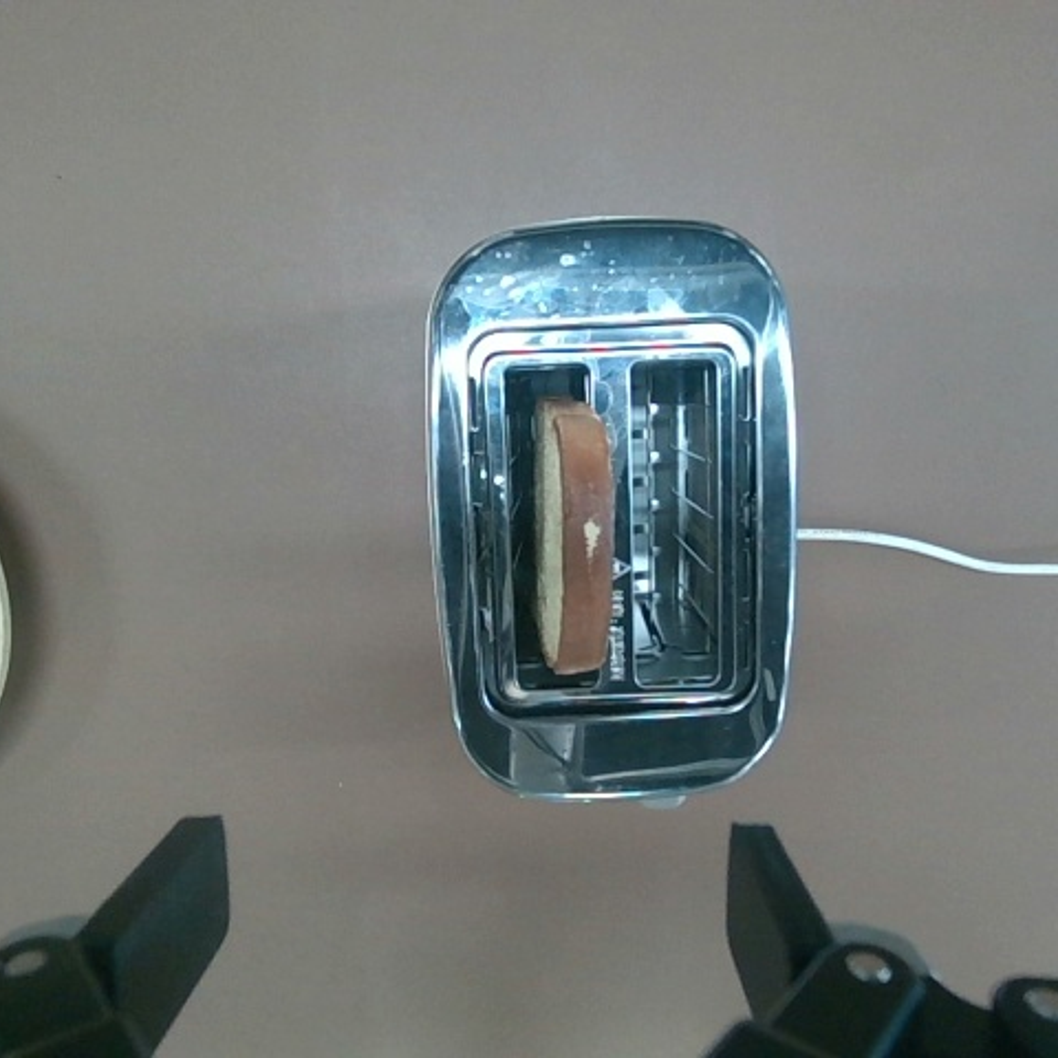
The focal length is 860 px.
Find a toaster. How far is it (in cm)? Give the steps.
Location: (649, 320)
Opposite edges: (611, 221), (611, 796)
Apparent span = 796 − 221 = 575 px
Actual span ≈ 24.6 cm
Distance = focal length × actual span / apparent span = 860 × 24.6 / 575 = 36.8 cm
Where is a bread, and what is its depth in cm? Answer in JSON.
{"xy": [574, 490], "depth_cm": 30.4}
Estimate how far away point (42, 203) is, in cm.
51.2
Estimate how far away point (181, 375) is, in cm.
52.8
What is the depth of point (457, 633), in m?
0.37
